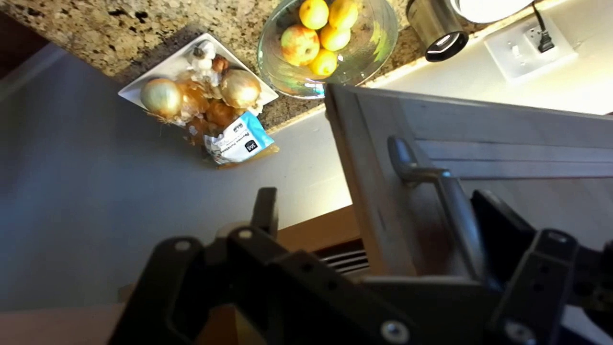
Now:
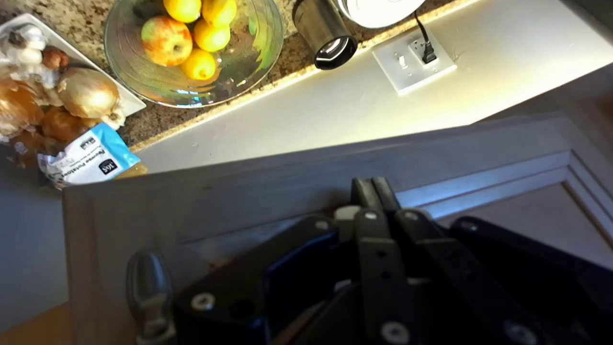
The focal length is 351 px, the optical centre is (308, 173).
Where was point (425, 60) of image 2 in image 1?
[541, 49]
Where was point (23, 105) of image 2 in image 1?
[195, 98]
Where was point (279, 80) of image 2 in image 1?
[391, 72]
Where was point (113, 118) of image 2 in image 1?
[255, 107]
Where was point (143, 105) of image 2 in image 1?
[276, 96]
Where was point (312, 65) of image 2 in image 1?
[422, 57]
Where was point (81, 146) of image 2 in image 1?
[234, 130]
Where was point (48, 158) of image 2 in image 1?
[211, 138]
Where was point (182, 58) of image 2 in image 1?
[311, 58]
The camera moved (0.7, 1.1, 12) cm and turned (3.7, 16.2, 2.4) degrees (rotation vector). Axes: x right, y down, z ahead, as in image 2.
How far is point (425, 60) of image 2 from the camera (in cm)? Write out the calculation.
Same point in image 1: (541, 49)
Lens distortion: small
Without the rotation = (541, 49) rotated by (-3.7, -16.2, -2.4) degrees = (411, 81)
Parallax in y = 81 - 60 = 21 px
Pixels from centre = 81 - 173 = -92 px
Depth = (focal length * move down - pixels from centre * move ahead) / parallax = (351 * 1.1 - (-92) * 12) / 21 = (386.1 - (-1104)) / 21 = 1490.1 / 21 = 71.0 cm
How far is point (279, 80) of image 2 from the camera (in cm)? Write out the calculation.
Same point in image 1: (391, 72)
Lens distortion: small
Without the rotation = (391, 72) rotated by (-3.7, -16.2, -2.4) degrees = (286, 97)
Parallax in y = 97 - 80 = 17 px
Pixels from centre = 97 - 173 = -76 px
Depth = (focal length * move down - pixels from centre * move ahead) / parallax = (351 * 1.1 - (-76) * 12) / 17 = (386.1 - (-912)) / 17 = 1298.1 / 17 = 76.4 cm
